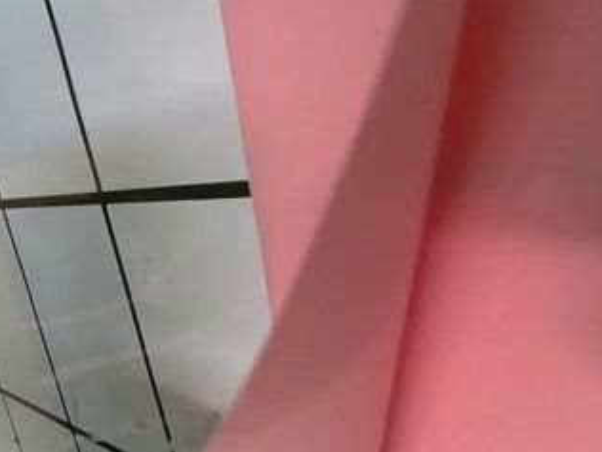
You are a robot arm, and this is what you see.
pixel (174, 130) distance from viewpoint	19 centimeters
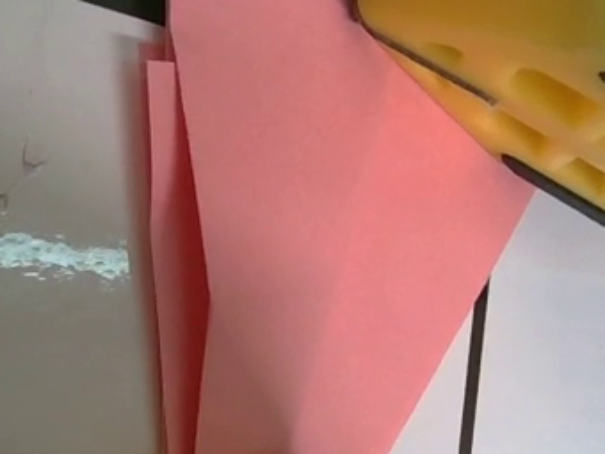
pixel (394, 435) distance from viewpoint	11 centimeters
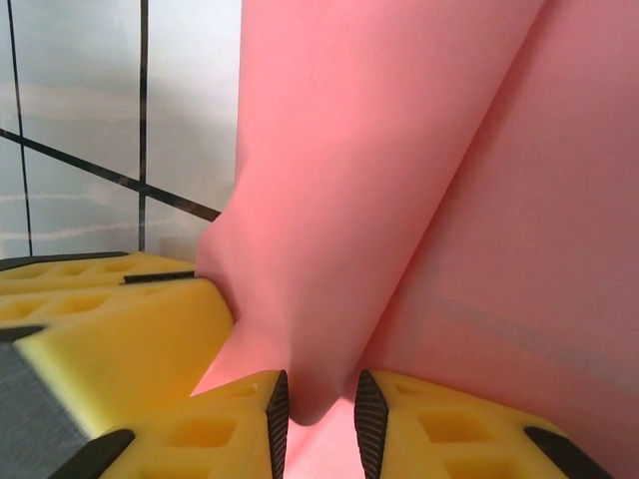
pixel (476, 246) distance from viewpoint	7 centimeters
